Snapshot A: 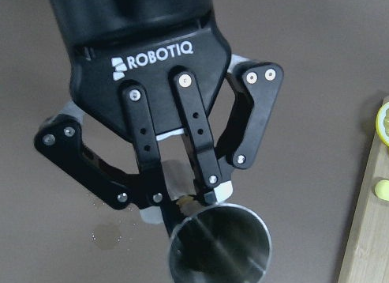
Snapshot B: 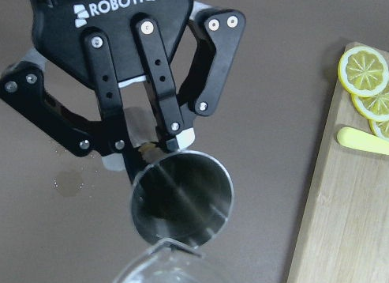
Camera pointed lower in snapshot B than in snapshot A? yes
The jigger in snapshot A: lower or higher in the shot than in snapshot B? lower
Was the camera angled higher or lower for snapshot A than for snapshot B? higher
